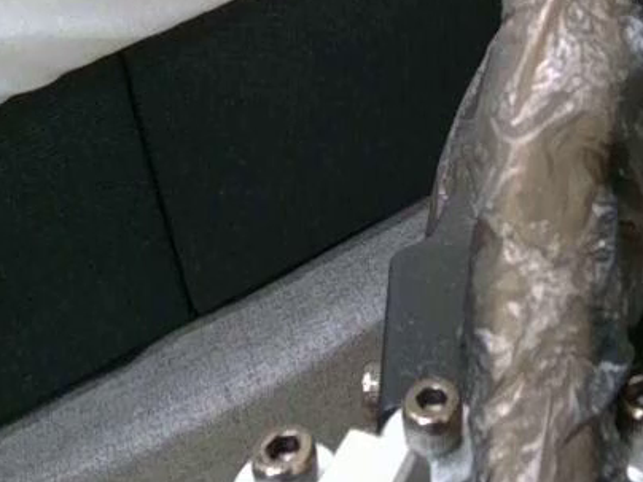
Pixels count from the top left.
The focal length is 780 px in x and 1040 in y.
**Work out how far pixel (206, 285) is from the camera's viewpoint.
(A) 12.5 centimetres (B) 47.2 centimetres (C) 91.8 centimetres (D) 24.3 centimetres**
B

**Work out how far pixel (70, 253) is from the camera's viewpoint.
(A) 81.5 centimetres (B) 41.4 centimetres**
B

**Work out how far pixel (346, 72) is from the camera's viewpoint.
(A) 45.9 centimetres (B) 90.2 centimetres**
A

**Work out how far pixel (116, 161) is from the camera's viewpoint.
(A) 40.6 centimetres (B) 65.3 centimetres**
A

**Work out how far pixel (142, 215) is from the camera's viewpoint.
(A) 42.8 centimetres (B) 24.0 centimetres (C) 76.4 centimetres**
A

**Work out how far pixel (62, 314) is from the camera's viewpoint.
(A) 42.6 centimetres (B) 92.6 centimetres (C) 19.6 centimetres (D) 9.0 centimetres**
A

